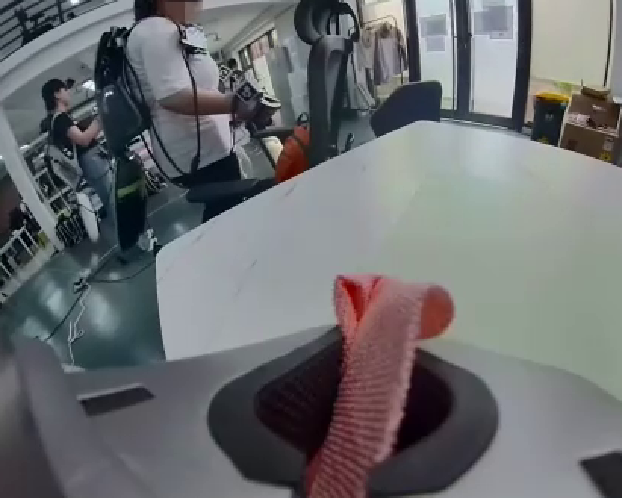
### Is the spot at pixel (489, 111) or the spot at pixel (155, 179) the nearer one?
Options: the spot at pixel (155, 179) | the spot at pixel (489, 111)
the spot at pixel (489, 111)

### If you measured from the camera, would the spot at pixel (524, 126) or the spot at pixel (506, 245) be closer?
Options: the spot at pixel (524, 126) | the spot at pixel (506, 245)
the spot at pixel (506, 245)

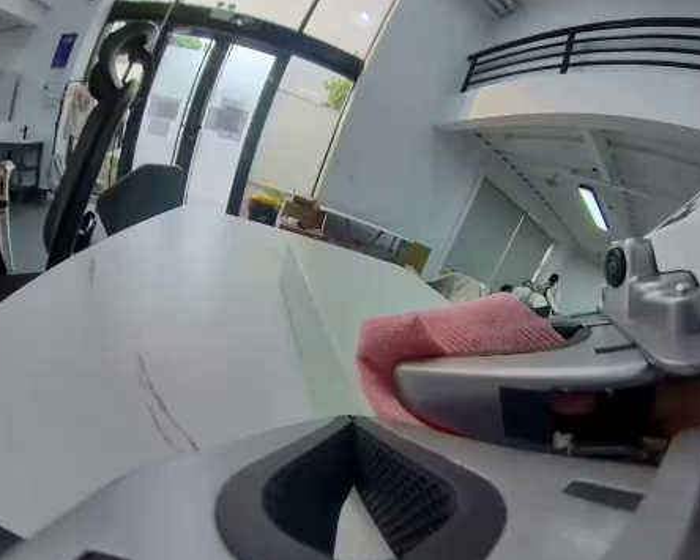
### Is the spot at pixel (134, 379) or the spot at pixel (435, 243) the nearer one?
Options: the spot at pixel (435, 243) | the spot at pixel (134, 379)
the spot at pixel (134, 379)

### If you measured from the camera, would the spot at pixel (371, 136) or the spot at pixel (273, 373) be closer?
Options: the spot at pixel (273, 373) | the spot at pixel (371, 136)
the spot at pixel (273, 373)

